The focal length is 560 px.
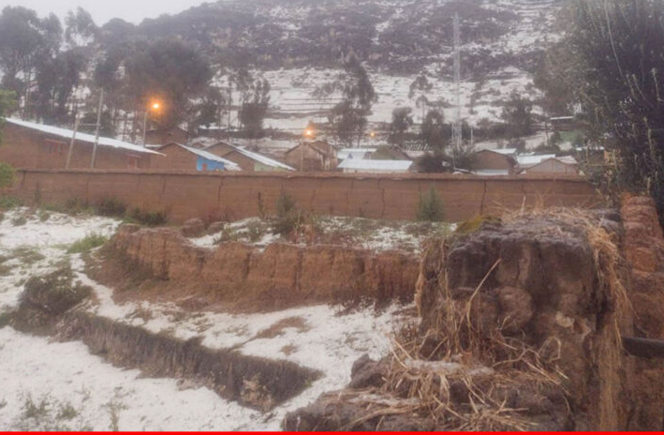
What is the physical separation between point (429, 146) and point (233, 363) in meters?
46.4

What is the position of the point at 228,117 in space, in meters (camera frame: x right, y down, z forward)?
(-12.40, -11.89, 67.13)

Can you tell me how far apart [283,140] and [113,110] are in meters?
18.1

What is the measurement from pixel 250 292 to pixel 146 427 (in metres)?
4.00

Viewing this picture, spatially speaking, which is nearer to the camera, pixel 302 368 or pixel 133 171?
pixel 302 368

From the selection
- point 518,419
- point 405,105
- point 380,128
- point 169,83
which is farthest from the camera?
point 405,105

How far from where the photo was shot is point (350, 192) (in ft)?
56.5

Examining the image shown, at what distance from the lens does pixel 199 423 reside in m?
6.58

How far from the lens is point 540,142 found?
53.5m

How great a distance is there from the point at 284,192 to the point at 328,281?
8.08 m

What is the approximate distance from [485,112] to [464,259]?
6882 centimetres

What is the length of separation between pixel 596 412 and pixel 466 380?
0.93 metres

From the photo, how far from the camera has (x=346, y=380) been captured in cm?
666

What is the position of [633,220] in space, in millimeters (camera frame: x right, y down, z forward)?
(3142, 34, 5890)

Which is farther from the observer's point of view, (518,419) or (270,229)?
(270,229)

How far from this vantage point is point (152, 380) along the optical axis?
316 inches

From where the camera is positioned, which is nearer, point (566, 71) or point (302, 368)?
point (302, 368)

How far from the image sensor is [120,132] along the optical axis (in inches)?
2275

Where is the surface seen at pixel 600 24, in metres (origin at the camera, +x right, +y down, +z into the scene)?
(3.92, -2.81, 8.22)

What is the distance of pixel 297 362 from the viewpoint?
293 inches

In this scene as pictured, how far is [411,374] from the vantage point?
2788 mm

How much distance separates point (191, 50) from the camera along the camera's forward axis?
5603 cm

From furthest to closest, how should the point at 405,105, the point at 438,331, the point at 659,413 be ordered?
the point at 405,105, the point at 659,413, the point at 438,331
